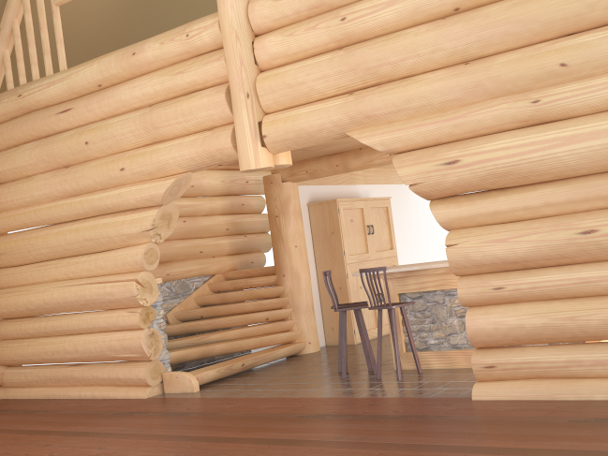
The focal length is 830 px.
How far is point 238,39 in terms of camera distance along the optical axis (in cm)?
933

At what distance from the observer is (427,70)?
27.2 feet

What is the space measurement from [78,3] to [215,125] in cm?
451

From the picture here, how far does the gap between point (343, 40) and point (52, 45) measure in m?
6.06

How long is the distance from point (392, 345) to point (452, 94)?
3634mm

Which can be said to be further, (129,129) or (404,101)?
(129,129)

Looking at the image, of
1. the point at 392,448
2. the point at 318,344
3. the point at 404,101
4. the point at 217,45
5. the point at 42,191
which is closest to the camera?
the point at 392,448

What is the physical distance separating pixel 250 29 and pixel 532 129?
3.46 meters

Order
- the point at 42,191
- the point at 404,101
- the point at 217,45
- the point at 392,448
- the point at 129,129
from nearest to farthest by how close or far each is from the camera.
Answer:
the point at 392,448 < the point at 404,101 < the point at 217,45 < the point at 129,129 < the point at 42,191

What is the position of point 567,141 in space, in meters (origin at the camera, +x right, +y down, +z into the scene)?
(2.27, -0.74, 7.34)

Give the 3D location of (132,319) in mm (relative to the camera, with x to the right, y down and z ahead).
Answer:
(-2211, 1184, 10590)

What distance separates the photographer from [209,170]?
549 inches

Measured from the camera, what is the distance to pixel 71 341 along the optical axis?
446 inches

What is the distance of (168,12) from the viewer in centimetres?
1436

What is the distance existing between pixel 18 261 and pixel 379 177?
23.4 feet

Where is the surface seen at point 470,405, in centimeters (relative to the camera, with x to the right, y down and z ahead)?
(153, 163, 764)

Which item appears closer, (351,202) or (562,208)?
(562,208)

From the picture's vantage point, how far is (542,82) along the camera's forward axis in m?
7.56

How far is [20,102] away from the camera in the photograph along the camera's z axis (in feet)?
38.5

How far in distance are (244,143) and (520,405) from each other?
161 inches

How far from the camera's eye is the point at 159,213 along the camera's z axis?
10.5m

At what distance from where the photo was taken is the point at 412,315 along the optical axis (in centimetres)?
1029

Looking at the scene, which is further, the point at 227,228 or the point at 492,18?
the point at 227,228
